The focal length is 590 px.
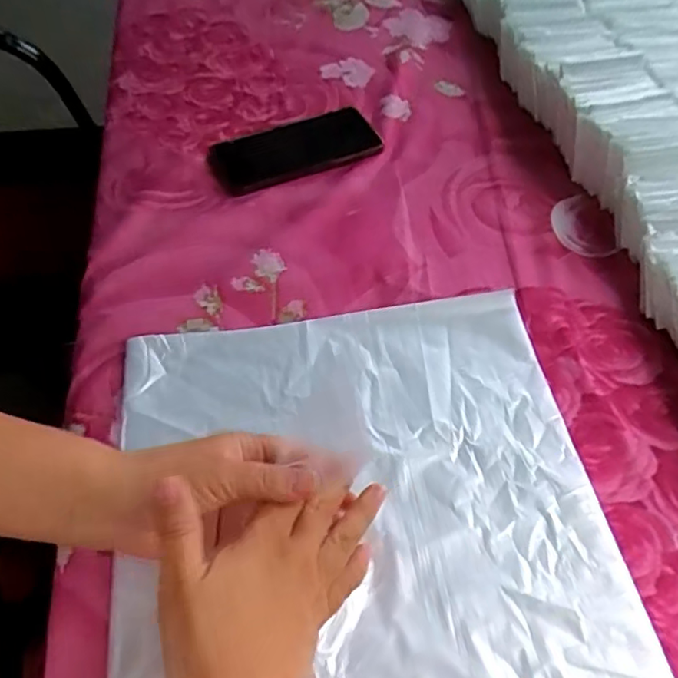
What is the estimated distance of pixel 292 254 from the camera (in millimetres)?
515

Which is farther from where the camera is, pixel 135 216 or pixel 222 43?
pixel 222 43

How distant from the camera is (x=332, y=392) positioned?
0.427 m

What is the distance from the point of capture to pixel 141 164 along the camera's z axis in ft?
1.868

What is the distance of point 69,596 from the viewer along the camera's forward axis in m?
0.348

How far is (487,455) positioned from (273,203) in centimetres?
29.6

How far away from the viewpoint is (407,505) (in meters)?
0.386

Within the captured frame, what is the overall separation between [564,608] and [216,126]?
1.718 feet

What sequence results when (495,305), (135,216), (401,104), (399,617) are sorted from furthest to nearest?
1. (401,104)
2. (135,216)
3. (495,305)
4. (399,617)

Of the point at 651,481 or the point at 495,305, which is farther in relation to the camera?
the point at 495,305

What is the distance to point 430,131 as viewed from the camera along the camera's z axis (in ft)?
1.983

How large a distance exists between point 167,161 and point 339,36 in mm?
268

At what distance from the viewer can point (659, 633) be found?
13.65 inches

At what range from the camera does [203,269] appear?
497 millimetres

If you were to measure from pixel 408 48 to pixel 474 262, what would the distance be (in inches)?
12.60

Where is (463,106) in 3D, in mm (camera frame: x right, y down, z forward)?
(133, -249, 631)

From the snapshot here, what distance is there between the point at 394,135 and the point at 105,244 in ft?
0.998

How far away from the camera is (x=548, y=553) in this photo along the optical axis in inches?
14.52

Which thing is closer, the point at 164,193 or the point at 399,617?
the point at 399,617

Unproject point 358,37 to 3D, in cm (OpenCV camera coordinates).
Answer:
(2.3, -35.9, 69.5)

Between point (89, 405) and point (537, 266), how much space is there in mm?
376

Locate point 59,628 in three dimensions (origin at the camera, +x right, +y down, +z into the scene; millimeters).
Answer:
(-162, 168, 336)

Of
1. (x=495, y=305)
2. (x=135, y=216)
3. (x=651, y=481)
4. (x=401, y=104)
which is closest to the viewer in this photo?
(x=651, y=481)
